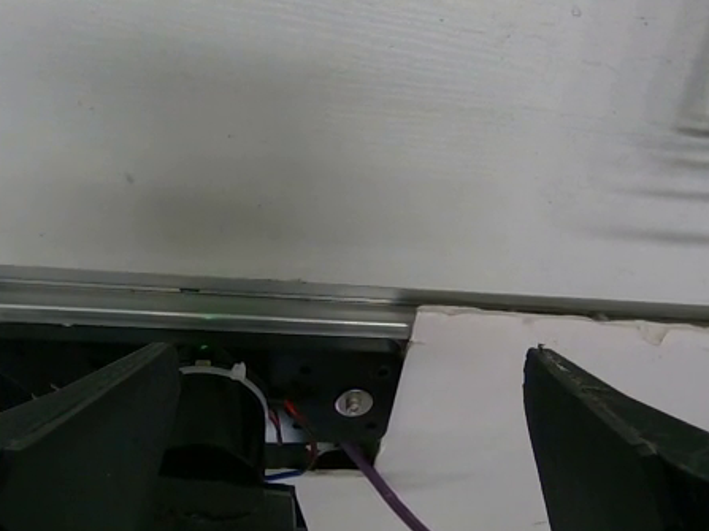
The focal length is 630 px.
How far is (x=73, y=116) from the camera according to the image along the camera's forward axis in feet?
0.79

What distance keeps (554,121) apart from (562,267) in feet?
0.26

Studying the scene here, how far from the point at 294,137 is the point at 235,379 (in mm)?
118

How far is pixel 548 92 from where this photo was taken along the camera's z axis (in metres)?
0.25

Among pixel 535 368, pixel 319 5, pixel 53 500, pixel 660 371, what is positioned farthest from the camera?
pixel 660 371

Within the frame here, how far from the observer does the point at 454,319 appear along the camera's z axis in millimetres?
310

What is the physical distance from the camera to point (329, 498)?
15.08 inches

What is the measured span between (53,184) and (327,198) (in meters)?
0.11

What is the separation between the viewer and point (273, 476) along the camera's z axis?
0.36 meters

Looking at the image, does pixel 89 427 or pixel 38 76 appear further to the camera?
pixel 38 76

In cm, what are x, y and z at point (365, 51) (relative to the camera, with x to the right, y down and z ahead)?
(0.4, -8.1, 23.8)

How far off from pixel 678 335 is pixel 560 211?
0.11 meters

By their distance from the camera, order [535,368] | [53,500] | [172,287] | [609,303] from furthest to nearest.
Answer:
[609,303] → [172,287] → [535,368] → [53,500]

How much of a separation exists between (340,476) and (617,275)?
19.8 cm

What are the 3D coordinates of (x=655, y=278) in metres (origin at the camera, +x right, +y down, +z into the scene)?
(0.155, 0.007, 0.315)

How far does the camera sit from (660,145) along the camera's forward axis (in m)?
0.27

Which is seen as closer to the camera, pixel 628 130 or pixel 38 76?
pixel 38 76

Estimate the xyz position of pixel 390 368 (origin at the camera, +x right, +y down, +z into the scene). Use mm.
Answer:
(19, 54, 324)

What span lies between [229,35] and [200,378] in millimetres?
149

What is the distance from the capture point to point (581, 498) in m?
0.10

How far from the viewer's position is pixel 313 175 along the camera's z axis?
0.26 m

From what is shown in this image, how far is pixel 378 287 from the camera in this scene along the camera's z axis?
301 millimetres

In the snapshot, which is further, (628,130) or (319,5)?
(628,130)
